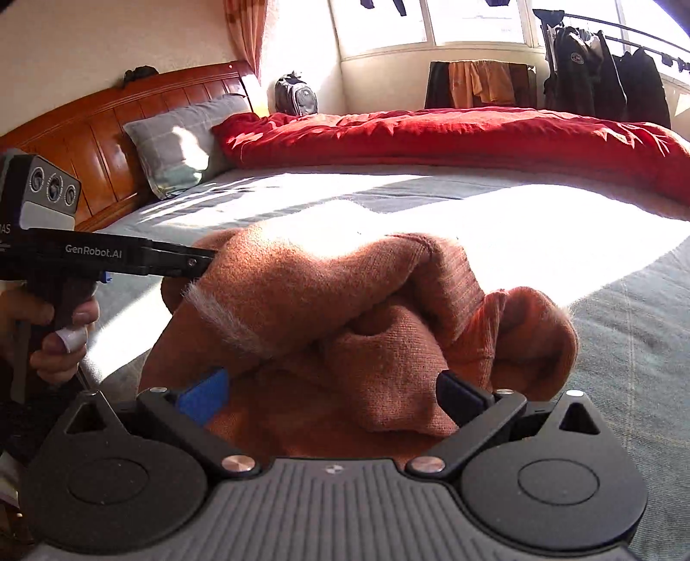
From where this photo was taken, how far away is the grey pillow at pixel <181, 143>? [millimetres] 1079
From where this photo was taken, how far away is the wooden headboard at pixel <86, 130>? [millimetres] 830
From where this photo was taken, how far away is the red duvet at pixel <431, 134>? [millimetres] 742
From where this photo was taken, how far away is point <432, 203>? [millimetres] 541
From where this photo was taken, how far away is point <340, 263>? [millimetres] 161
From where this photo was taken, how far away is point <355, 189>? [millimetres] 687
